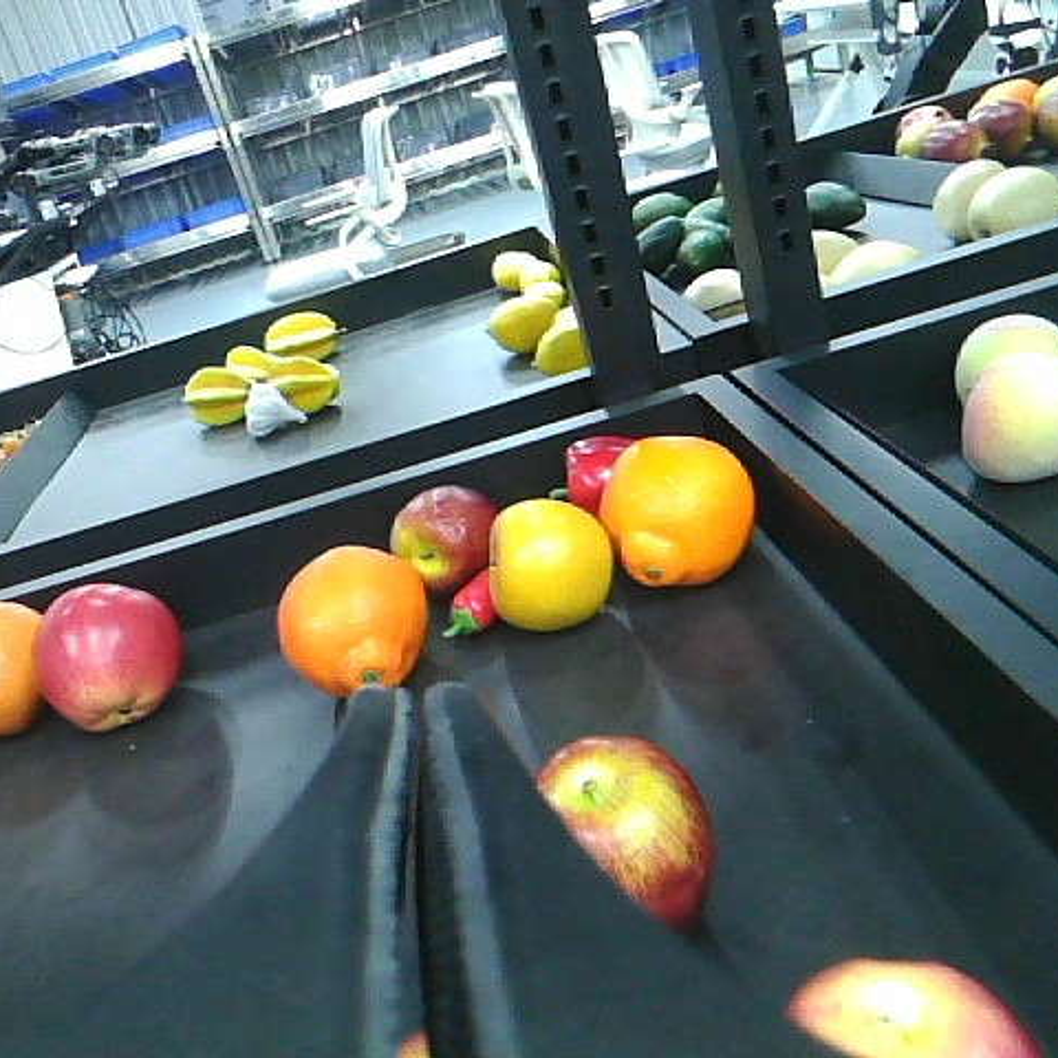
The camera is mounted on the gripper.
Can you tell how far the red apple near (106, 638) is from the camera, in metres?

0.707

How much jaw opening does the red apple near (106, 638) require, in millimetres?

92

